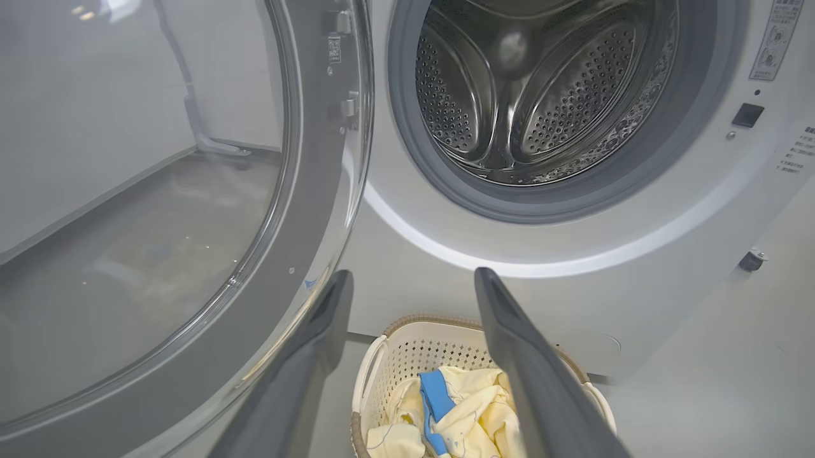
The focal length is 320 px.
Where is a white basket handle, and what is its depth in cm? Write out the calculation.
Pixel: (369, 366)
Opposite edges: (352, 411), (382, 335)
Span in the image = sqrt((382 - 352)^2 + (411 - 335)^2) = 82 px
Actual span: about 9.3 cm
Depth = focal length * actual span / span in the image = 320 * 9.3 / 82 = 36.3 cm
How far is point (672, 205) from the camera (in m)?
0.341
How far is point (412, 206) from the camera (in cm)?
39.0
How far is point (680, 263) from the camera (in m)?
0.364
